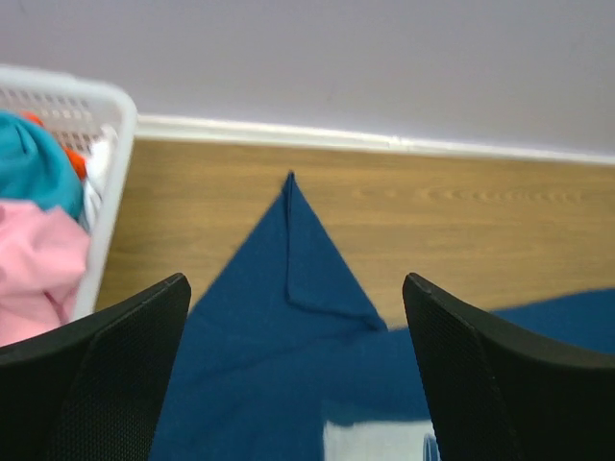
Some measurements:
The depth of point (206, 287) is 39.5 centimeters.
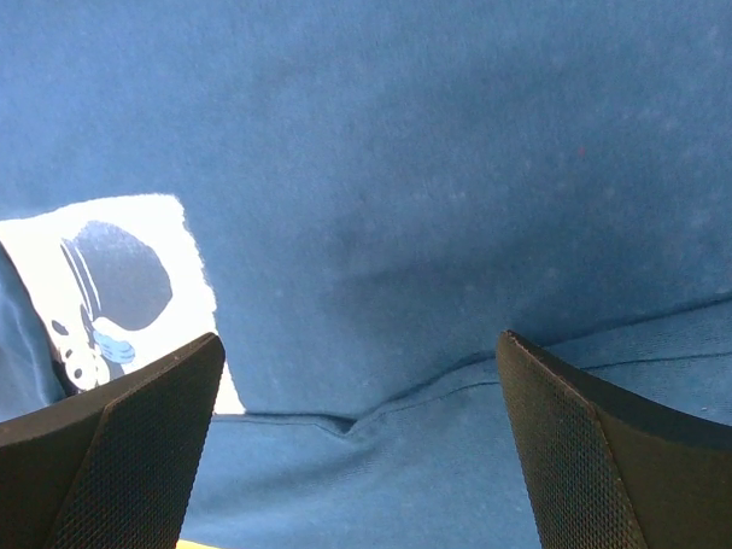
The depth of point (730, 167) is 11.4 centimeters.
